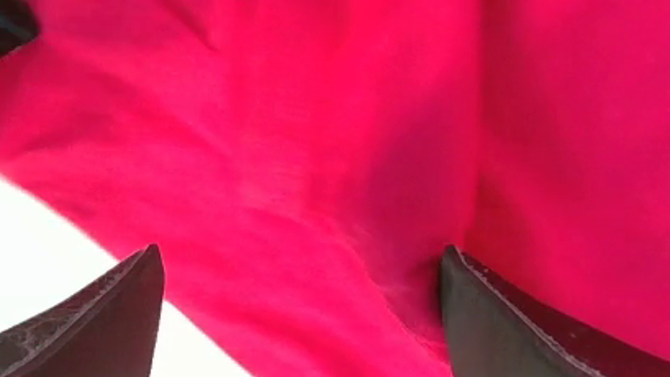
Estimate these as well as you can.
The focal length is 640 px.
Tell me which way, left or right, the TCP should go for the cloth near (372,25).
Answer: That's right.
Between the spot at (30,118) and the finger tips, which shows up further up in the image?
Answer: In the image, the spot at (30,118) appears further up.
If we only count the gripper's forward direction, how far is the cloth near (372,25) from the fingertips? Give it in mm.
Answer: Approximately 54 mm.
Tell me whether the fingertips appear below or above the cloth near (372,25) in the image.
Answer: The fingertips appear below the cloth near (372,25) in the image.
